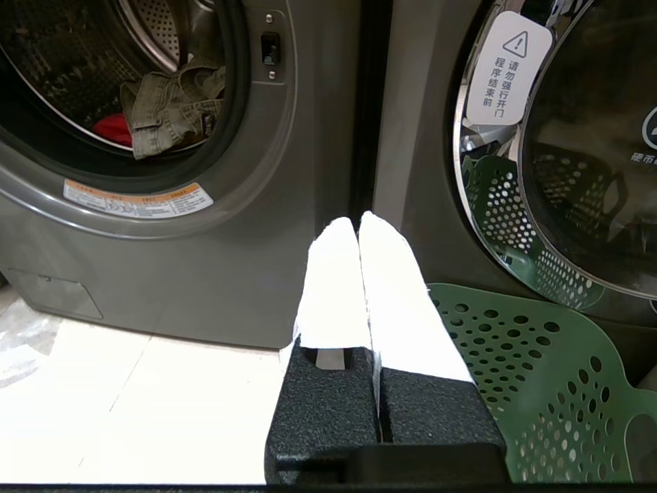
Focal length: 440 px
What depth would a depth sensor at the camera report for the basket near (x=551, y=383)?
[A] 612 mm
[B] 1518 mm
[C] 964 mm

[A]

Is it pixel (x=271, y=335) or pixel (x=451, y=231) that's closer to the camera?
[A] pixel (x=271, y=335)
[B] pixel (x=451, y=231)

[B]

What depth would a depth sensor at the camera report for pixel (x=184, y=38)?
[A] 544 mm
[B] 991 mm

[B]

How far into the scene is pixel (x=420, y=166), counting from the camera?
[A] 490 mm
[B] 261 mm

[A]

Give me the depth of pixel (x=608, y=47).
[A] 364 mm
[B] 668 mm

[A]

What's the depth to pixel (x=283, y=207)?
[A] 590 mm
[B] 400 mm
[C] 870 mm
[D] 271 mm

[A]

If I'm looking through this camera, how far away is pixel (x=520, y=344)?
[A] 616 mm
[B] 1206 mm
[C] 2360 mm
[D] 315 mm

[A]

